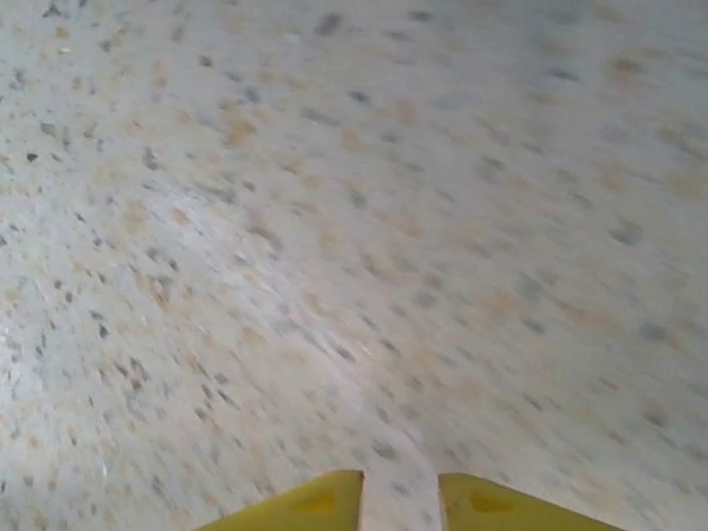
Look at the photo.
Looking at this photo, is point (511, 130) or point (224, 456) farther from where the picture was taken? Point (224, 456)
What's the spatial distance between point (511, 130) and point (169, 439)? Around 92 mm
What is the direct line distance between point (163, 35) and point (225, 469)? Around 85 mm
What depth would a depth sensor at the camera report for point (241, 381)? Around 122 mm
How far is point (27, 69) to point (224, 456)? Around 84 mm
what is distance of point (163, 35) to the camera Around 110 mm
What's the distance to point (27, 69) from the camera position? Around 119 mm
